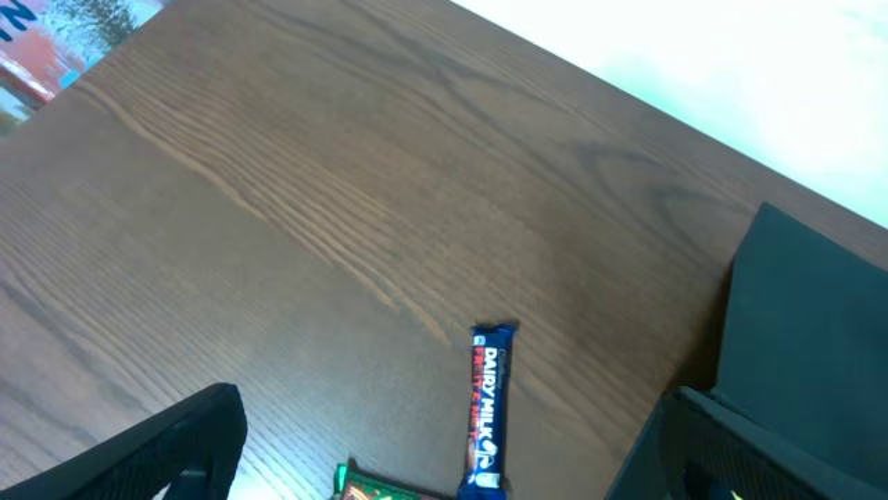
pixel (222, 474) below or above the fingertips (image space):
below
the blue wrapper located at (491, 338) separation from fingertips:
0.30m
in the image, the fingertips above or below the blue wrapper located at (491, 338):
below
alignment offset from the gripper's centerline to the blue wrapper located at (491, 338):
0.04m to the right, 0.17m down
